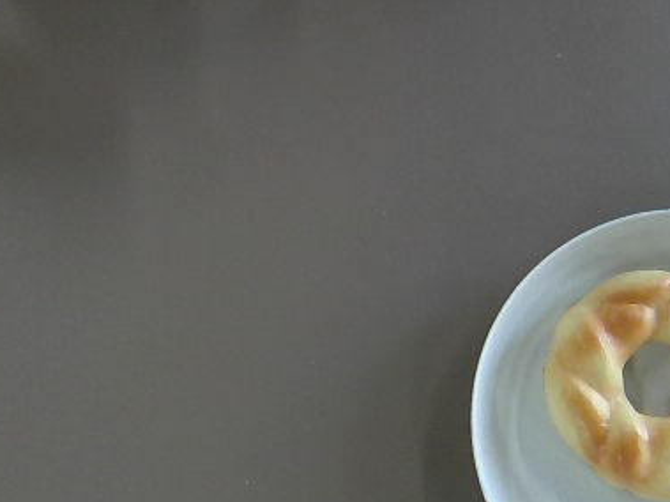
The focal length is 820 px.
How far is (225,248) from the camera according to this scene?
0.408 m

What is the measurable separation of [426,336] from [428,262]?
0.121ft

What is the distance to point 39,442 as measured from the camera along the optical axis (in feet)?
1.260

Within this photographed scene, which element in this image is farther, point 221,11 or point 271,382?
point 221,11

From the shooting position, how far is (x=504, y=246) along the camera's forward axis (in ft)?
1.332

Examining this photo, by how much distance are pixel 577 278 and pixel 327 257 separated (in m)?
0.119

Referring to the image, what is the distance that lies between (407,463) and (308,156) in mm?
160

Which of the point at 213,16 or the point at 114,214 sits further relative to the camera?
the point at 213,16

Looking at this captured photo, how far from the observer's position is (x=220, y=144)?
0.422 metres

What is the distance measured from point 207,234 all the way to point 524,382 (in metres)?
0.169

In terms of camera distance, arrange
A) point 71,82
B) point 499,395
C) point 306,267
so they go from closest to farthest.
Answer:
point 499,395
point 306,267
point 71,82

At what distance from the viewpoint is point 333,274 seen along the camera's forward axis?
0.403 m

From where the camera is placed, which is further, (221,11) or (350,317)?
(221,11)

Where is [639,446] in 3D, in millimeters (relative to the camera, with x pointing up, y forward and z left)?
(-84, 353, -131)

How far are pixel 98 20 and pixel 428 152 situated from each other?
0.187m

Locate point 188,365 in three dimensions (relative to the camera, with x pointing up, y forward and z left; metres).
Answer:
(-0.055, 0.393, 0.071)

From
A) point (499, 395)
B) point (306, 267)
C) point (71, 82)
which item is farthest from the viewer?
point (71, 82)

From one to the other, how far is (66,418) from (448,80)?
0.253 meters

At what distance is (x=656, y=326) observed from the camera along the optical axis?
37.2 centimetres

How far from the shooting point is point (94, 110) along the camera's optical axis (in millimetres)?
427

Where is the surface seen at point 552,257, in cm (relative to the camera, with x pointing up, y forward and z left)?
(-0.3, 38.0, -10.0)

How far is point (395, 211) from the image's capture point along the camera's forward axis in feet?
1.349

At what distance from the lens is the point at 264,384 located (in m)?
0.390
